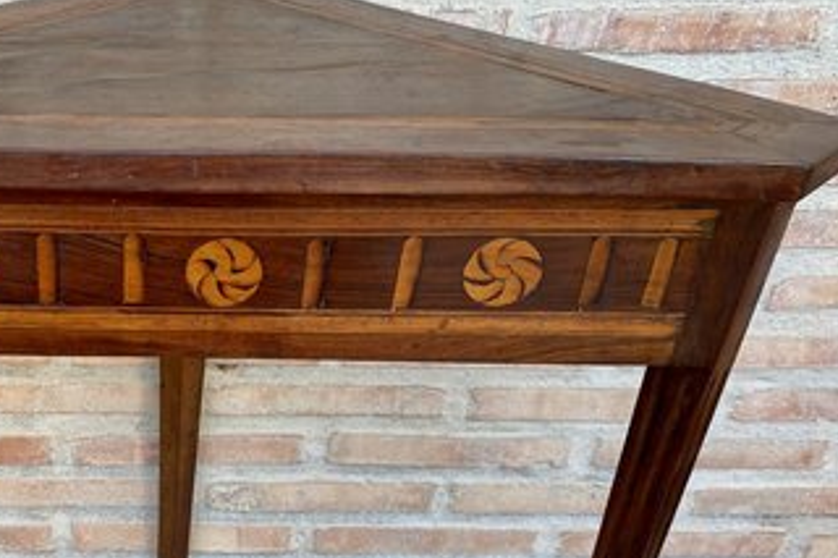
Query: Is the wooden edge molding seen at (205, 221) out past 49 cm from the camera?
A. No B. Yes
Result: B. Yes
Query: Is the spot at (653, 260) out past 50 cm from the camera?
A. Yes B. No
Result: A. Yes
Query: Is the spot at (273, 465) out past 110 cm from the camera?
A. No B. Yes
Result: B. Yes
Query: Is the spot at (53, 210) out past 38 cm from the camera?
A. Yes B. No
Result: A. Yes
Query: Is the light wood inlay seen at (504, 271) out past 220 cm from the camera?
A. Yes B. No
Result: B. No
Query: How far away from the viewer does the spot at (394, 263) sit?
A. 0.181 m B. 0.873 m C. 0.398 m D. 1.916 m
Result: B. 0.873 m
